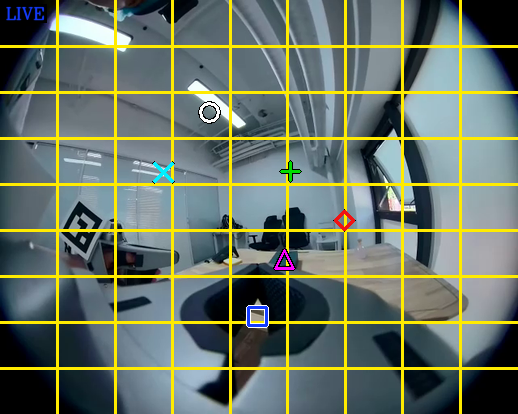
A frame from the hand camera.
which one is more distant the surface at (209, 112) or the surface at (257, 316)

the surface at (209, 112)

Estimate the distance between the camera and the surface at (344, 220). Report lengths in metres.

approximately 2.33 m

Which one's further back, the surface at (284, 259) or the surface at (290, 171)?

the surface at (290, 171)

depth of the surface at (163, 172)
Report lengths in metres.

approximately 2.33 m

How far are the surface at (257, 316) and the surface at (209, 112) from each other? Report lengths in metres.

approximately 3.39 m

